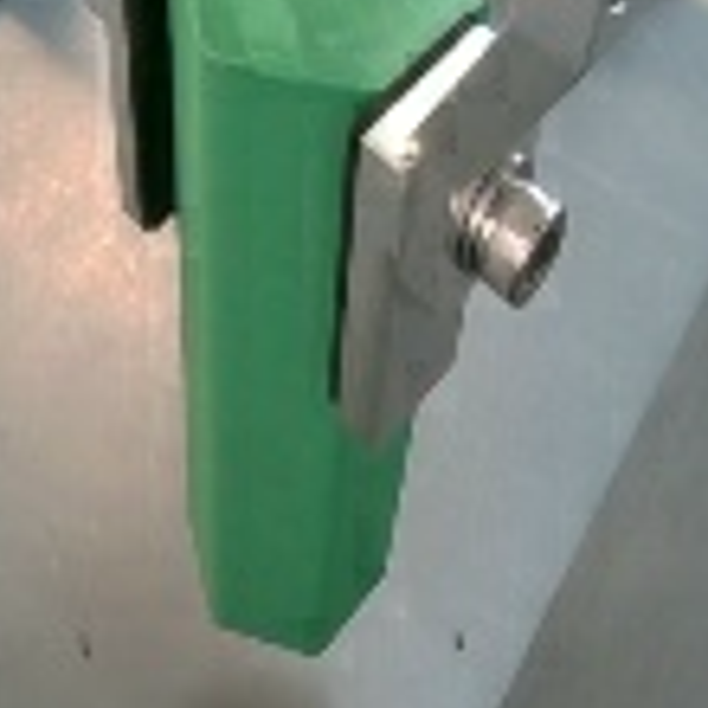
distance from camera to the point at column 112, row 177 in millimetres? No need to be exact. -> 320 millimetres.
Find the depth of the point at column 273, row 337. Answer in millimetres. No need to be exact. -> 138 millimetres.
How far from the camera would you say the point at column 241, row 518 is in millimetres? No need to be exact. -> 162 millimetres.
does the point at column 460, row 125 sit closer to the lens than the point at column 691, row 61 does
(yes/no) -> Yes.
